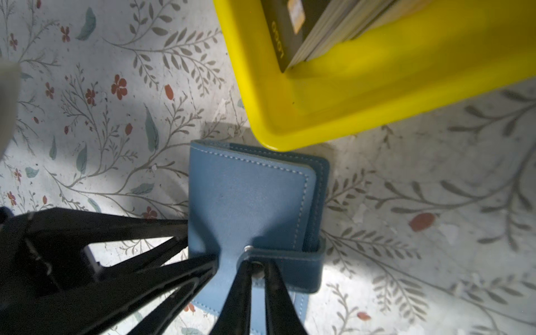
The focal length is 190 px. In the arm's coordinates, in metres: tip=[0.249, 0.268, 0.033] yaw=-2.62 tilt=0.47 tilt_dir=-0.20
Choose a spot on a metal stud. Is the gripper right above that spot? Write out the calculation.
Metal stud: at (248, 248)
Spot straight below the gripper: (261, 271)
Error right in the picture ≈ -0.008 m
Error up in the picture ≈ 0.008 m
Picture right, in the arm's axes = (cos(yaw), sin(yaw)) = (cos(-2.62), sin(-2.62)) = (-0.867, -0.498)
Picture up, in the arm's axes = (-sin(yaw), cos(yaw)) = (0.498, -0.867)
Move = error right × picture right + error up × picture up = -0.008 × (-0.867, -0.498) + 0.008 × (0.498, -0.867) = (0.011, -0.003) m
New position = tip + move = (0.249, 0.268) + (0.011, -0.003) = (0.260, 0.265) m
Distance to move = √(0.011² + (-0.003)²) = 0.011 m
Lined up (within 0.02 m)? 0.011 < 0.02, so yes
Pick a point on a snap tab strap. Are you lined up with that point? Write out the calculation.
Snap tab strap: at (292, 268)
Spot straight below the gripper: (261, 271)
Error right in the picture ≈ 0.016 m
Error up in the picture ≈ 0.004 m
Picture right, in the arm's axes = (cos(yaw), sin(yaw)) = (cos(-2.62), sin(-2.62)) = (-0.867, -0.498)
Picture up, in the arm's axes = (-sin(yaw), cos(yaw)) = (0.498, -0.867)
Move = error right × picture right + error up × picture up = 0.016 × (-0.867, -0.498) + 0.004 × (0.498, -0.867) = (-0.012, -0.011) m
New position = tip + move = (0.249, 0.268) + (-0.012, -0.011) = (0.237, 0.257) m
Distance to move = √((-0.012)² + (-0.011)²) = 0.016 m
Lined up (within 0.02 m)? 0.016 < 0.02, so yes
